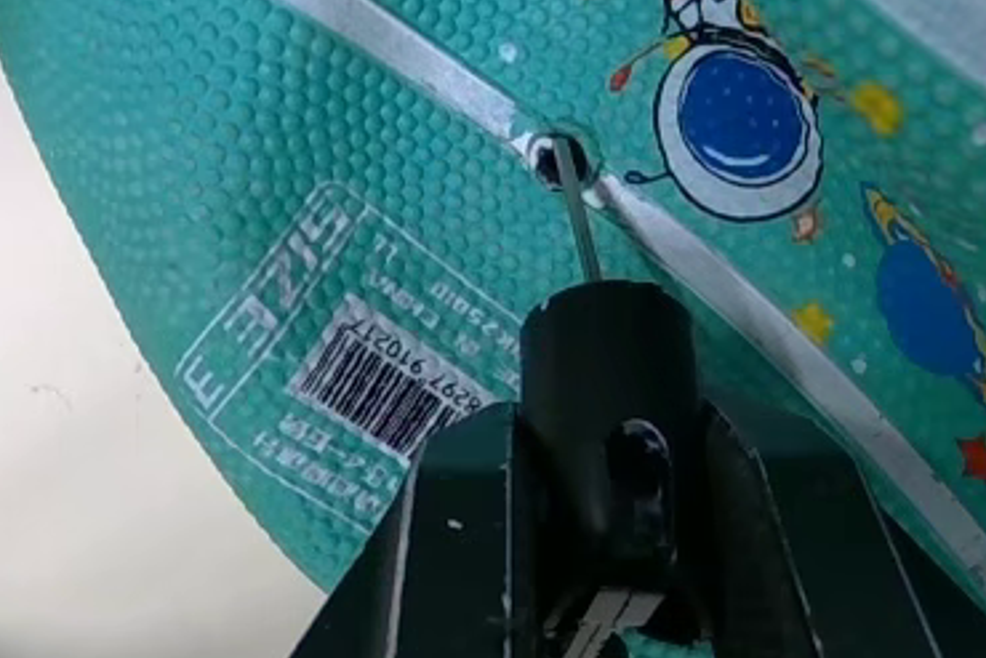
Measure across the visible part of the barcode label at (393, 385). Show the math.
Physical size ~ 1.3 cm
Endpoints: (363, 431), (421, 344)
Size in the image = sqrt((421 - 363)**2 + (431 - 344)**2) = 105 px
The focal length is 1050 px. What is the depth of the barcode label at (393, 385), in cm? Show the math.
Depth = focal length * physical size / size in the image = 1050 * 1.3 / 105 = 13.0 cm
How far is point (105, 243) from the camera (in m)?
0.13
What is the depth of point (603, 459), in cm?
8.8
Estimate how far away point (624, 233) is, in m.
0.12
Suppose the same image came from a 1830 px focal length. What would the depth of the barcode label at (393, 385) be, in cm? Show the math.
Depth = focal length * physical size / size in the image = 1830 * 1.3 / 105 = 22.7 cm
